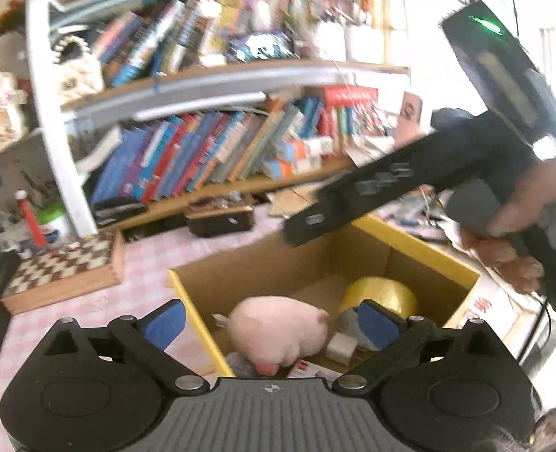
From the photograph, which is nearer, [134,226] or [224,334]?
[224,334]

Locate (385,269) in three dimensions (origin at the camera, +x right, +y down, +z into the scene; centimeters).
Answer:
(13.4, 5.3, 32.4)

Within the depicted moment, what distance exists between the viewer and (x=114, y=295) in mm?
401

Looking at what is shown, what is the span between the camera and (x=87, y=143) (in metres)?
0.630

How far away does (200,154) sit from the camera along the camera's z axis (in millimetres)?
627

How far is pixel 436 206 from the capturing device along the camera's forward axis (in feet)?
1.822

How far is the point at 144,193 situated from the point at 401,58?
0.825m

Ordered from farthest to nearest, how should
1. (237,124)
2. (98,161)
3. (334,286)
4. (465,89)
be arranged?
(465,89) → (237,124) → (98,161) → (334,286)

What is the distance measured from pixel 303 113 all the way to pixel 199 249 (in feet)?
1.488

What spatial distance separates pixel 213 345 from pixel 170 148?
20.61 inches

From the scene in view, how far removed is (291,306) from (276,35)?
0.561 m

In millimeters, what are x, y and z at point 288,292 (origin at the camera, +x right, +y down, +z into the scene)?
(15, 92, 378)

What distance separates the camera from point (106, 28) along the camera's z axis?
378mm

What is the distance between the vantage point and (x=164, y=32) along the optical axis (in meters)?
0.457

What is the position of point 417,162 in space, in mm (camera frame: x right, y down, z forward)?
(58, -27, 103)

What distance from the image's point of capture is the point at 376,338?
11.3 centimetres

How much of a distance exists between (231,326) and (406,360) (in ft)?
0.706

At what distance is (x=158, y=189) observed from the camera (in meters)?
0.611

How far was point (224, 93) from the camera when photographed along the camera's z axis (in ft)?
2.075

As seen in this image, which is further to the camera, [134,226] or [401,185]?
[134,226]

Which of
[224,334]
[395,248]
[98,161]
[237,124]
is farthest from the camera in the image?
[237,124]

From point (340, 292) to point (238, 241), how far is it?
8.89 inches

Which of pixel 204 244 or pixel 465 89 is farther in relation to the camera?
pixel 465 89
